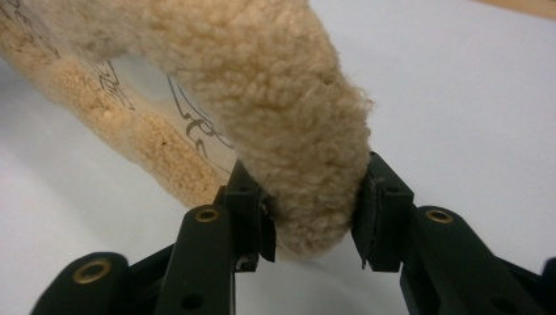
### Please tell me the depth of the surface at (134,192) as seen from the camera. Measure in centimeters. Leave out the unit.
17.7

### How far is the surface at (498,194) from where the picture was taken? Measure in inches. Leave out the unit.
6.8

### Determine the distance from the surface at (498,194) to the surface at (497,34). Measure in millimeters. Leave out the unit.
172

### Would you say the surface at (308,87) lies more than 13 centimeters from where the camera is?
no

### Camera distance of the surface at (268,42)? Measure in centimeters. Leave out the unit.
6.5

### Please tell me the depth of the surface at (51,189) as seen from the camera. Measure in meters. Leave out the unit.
0.180

